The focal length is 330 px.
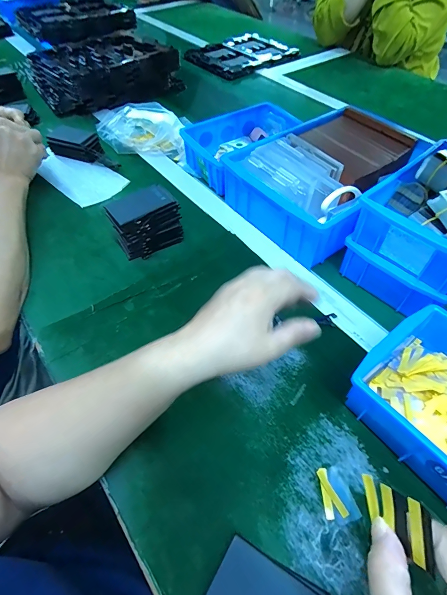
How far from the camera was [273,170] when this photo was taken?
48.2cm

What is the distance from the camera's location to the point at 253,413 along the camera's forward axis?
0.34 m

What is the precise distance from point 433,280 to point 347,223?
0.13 metres

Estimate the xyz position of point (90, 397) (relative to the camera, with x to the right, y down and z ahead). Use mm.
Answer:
(-105, 79, 261)

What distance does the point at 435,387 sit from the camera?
31.8 cm

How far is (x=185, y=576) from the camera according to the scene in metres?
0.26

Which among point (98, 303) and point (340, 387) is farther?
point (98, 303)

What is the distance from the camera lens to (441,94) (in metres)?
0.80

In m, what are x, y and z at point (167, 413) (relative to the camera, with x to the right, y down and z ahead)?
(-0.057, 0.118, 0.337)

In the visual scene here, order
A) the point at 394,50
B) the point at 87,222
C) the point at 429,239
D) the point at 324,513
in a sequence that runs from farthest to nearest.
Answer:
the point at 394,50, the point at 87,222, the point at 429,239, the point at 324,513

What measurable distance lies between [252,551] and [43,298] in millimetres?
359

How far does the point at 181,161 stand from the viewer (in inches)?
24.61

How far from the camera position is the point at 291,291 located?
0.28 metres

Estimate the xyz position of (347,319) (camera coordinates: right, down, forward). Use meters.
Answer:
(0.154, 0.027, 0.411)

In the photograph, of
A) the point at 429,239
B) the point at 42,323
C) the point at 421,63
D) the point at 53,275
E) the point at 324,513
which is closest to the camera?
the point at 324,513

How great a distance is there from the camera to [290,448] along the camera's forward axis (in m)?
0.32

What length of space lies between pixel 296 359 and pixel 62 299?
30.0 centimetres

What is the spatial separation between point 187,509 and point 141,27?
1.59 m

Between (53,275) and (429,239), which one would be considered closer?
(429,239)

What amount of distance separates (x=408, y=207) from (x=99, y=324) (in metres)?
0.39

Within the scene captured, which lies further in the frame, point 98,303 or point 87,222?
point 87,222

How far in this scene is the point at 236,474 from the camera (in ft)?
0.98

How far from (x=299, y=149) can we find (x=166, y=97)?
503 millimetres
